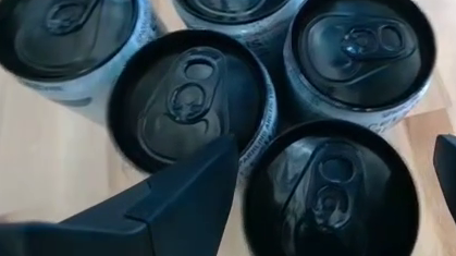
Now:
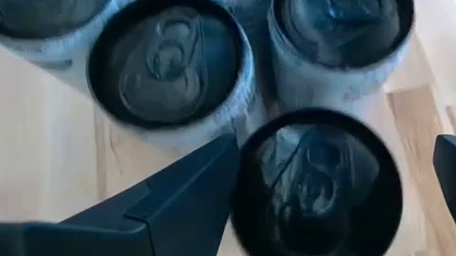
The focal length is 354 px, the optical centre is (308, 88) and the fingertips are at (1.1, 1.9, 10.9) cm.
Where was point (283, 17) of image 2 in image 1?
[300, 54]
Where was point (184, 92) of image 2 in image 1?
[204, 135]
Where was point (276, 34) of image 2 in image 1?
[293, 71]
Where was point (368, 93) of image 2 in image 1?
[388, 130]
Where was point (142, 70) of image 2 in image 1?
[162, 112]
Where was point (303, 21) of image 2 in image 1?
[320, 58]
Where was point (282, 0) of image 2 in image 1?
[299, 36]
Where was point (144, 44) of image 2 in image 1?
[164, 85]
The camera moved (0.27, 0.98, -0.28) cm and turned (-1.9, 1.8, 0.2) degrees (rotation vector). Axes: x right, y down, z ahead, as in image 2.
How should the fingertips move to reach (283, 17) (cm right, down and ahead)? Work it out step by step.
Same point in image 1: (300, 54)
Lens distortion: small
Corrected for the turn = (300, 54) rotated by (1.9, -1.8, -0.2) degrees = (289, 42)
Disparity in y = 42 - 17 = 25 px
Pixels from centre = 42 - 88 = -46 px
Depth = (focal length * move down - pixels from centre * move ahead) / disparity = (354 * 0.98 - (-46) * (-0.28)) / 25 = (346.92 - 12.88) / 25 = 334.04 / 25 = 13.4 cm
Right of the camera = (x - centre x) * depth / focal length = (283 - 308) * 13.4 / 354 = -0.9 cm
Down from the camera = (y - centre y) * depth / focal length = (17 - 88) * 13.4 / 354 = -2.7 cm
From the fingertips = (right, down, depth) - fingertips = (-0.9, -2.7, 13.4) - (1.1, 1.9, 10.9) = (-2.0, -4.6, 2.5) cm
If I closed now, would that point be between the fingertips? no
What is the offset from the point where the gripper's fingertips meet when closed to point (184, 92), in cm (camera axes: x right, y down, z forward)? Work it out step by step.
Same point in image 1: (204, 135)
Lens distortion: small
Corrected for the turn = (204, 135) rotated by (1.9, -1.8, -0.2) degrees = (192, 124)
Disparity in y = 124 - 92 = 32 px
Pixels from centre = 124 - 88 = 36 px
Depth = (focal length * move down - pixels from centre * move ahead) / disparity = (354 * 0.98 - 36 * (-0.28)) / 32 = (346.92 - (-10.08)) / 32 = 357 / 32 = 11.2 cm
Right of the camera = (x - centre x) * depth / focal length = (184 - 308) * 11.2 / 354 = -3.9 cm
Down from the camera = (y - centre y) * depth / focal length = (92 - 88) * 11.2 / 354 = 0.1 cm
From the fingertips = (right, down, depth) - fingertips = (-3.9, 0.1, 11.2) - (1.1, 1.9, 10.9) = (-5.0, -1.8, 0.3) cm
If I closed now, would that point be between the fingertips? no
